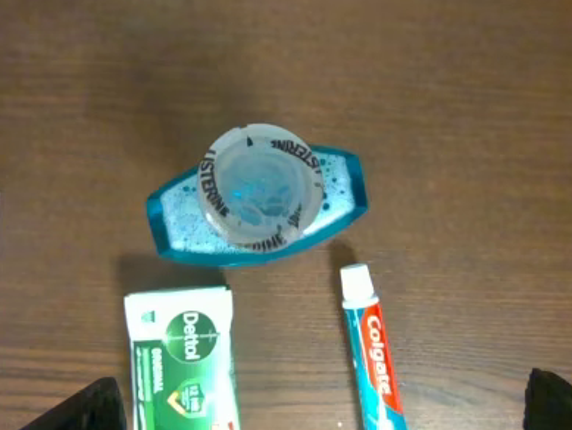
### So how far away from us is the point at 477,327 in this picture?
Approximately 0.298 m

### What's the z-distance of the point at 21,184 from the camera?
Approximately 0.286 m

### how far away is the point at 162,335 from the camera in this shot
Approximately 0.258 m

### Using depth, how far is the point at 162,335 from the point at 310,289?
Approximately 0.091 m

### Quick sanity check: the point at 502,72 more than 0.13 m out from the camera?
Yes

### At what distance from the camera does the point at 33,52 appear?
Approximately 0.290 m

